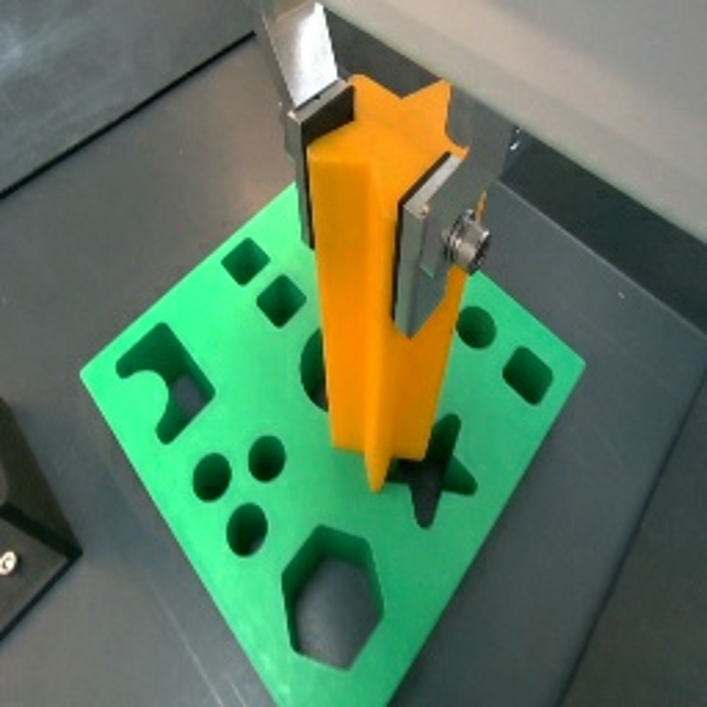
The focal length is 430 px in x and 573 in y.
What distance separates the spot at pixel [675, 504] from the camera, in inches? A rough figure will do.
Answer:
About 10 inches.
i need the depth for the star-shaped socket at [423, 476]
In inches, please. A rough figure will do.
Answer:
About 11 inches.
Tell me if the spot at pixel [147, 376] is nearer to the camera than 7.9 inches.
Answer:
Nope.
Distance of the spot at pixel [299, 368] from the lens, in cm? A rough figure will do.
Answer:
About 27 centimeters.
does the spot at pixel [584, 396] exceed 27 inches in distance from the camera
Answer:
Nope.
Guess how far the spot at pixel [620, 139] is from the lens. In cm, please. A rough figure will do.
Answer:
About 7 centimeters.
